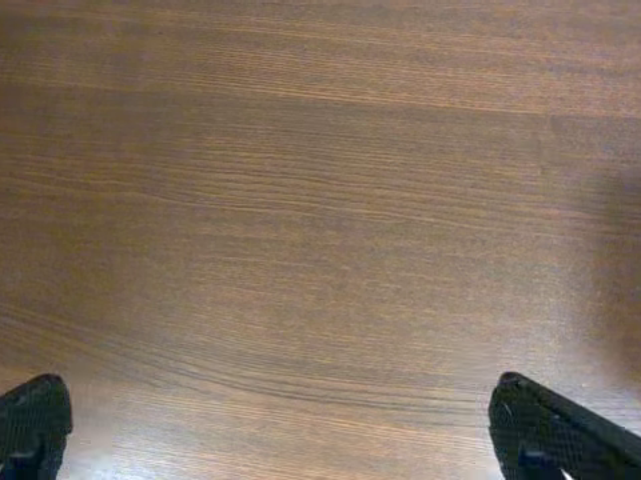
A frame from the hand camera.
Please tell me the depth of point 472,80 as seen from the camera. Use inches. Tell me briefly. In camera coordinates, point 472,80 has a depth of 15.3 inches.
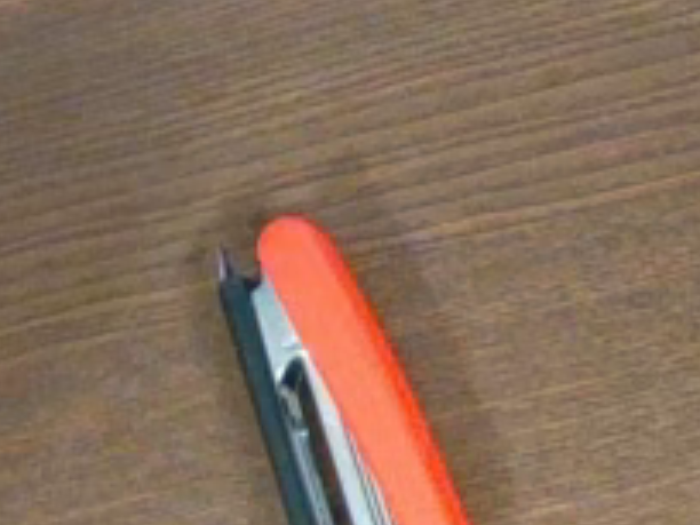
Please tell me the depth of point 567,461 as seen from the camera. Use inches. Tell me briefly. In camera coordinates, point 567,461 has a depth of 11.0 inches.
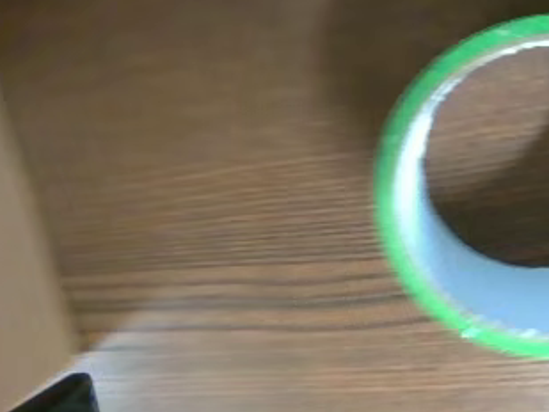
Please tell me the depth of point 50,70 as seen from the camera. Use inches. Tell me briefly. In camera coordinates, point 50,70 has a depth of 9.4 inches.
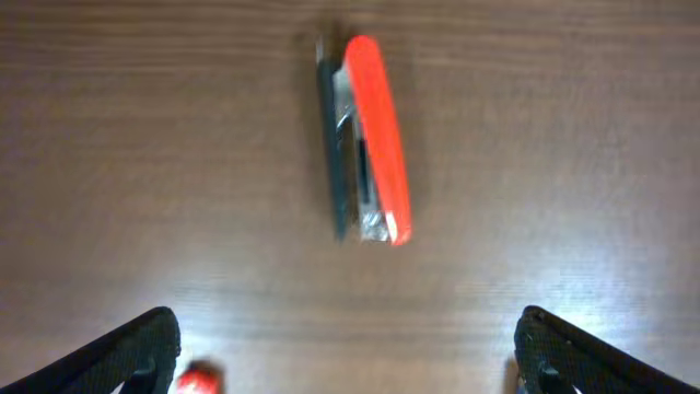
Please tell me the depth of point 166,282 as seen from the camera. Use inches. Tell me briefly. In camera coordinates, point 166,282 has a depth of 8.7 inches.
